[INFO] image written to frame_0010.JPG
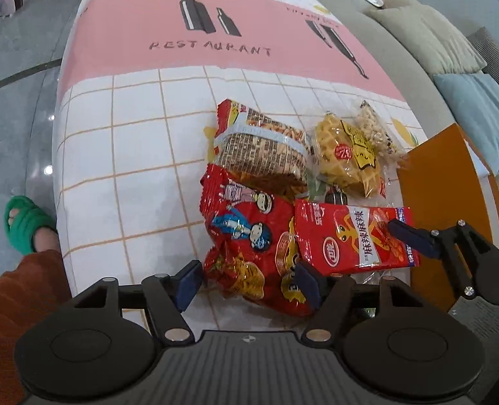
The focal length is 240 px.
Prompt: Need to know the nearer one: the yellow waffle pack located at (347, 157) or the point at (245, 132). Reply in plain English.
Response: In the comparison between the yellow waffle pack located at (347, 157) and the point at (245, 132), the closer to the camera is the point at (245, 132).

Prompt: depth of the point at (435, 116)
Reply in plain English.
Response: In camera coordinates, the point at (435, 116) has a depth of 48.5 centimeters.

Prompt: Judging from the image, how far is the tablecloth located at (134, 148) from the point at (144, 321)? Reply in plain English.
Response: The actual distance between the tablecloth located at (134, 148) and the point at (144, 321) is close to 13.1 centimeters.

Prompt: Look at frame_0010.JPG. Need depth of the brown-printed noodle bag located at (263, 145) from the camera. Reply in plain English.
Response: Looking through the camera, the brown-printed noodle bag located at (263, 145) is about 16.9 centimeters away.

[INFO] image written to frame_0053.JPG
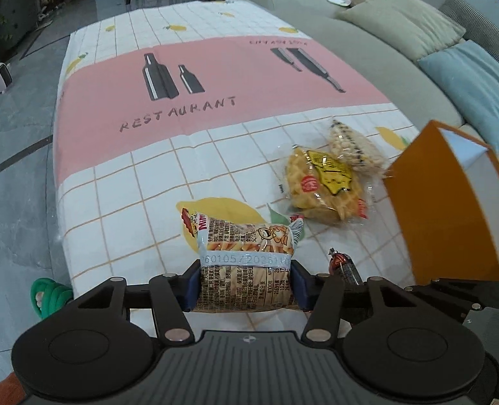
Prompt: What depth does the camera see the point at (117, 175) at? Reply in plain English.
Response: The camera sees the point at (117, 175) at a depth of 23.1 centimeters.

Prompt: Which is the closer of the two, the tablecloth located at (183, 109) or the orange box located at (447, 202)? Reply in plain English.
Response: Measured from the camera, the closer of the tablecloth located at (183, 109) and the orange box located at (447, 202) is the orange box.

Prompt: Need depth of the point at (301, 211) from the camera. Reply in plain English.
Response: The distance between the camera and the point at (301, 211) comes out to 24.2 centimeters.

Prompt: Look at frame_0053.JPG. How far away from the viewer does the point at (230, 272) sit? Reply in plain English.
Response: The point at (230, 272) sits 12.3 centimeters from the camera.

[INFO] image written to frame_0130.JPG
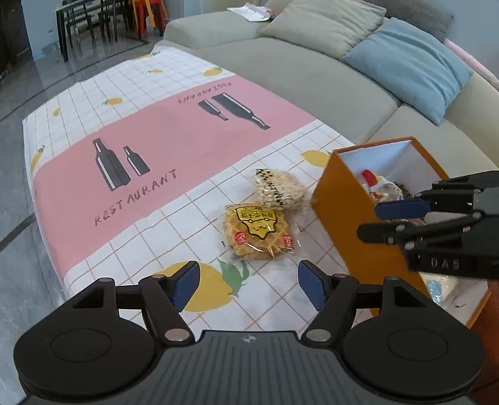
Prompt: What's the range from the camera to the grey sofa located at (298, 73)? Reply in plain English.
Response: From where the picture was taken, the grey sofa located at (298, 73) is about 67.3 centimeters away.

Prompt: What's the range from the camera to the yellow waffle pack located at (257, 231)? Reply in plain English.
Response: The photo places the yellow waffle pack located at (257, 231) at a depth of 31.3 centimeters.

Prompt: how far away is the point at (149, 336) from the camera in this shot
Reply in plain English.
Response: Looking through the camera, the point at (149, 336) is about 5.5 centimeters away.

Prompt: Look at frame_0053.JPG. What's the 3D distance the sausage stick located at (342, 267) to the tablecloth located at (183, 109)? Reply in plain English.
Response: Between the sausage stick located at (342, 267) and the tablecloth located at (183, 109), the distance is 26.6 centimeters.

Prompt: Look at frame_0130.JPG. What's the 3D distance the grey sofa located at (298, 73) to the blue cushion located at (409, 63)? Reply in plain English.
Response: As the crow flies, the grey sofa located at (298, 73) to the blue cushion located at (409, 63) is 42.4 centimeters.

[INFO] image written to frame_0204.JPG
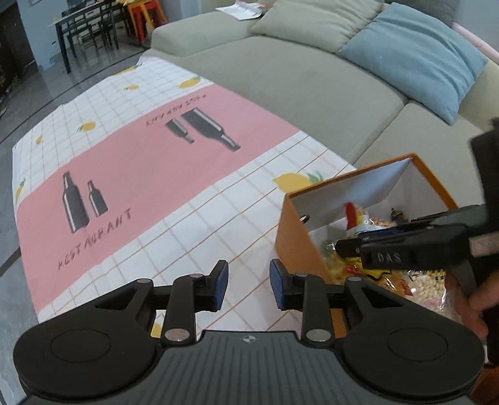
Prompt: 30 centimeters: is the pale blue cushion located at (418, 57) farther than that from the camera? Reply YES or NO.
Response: YES

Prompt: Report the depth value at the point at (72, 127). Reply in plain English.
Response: Looking through the camera, the point at (72, 127) is about 51.1 centimeters away.

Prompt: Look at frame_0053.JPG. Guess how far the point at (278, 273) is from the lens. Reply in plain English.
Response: The camera sees the point at (278, 273) at a depth of 12.6 centimeters.

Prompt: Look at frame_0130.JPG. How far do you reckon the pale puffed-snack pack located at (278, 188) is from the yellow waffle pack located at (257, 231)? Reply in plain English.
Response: A straight line from the pale puffed-snack pack located at (278, 188) to the yellow waffle pack located at (257, 231) would be 7.6 centimeters long.

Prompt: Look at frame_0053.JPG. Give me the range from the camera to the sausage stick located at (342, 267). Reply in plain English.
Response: The camera sees the sausage stick located at (342, 267) at a depth of 17.3 centimeters.

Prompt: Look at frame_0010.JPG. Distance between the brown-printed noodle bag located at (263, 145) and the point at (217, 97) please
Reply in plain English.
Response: The actual distance between the brown-printed noodle bag located at (263, 145) and the point at (217, 97) is close to 8.9 centimeters.

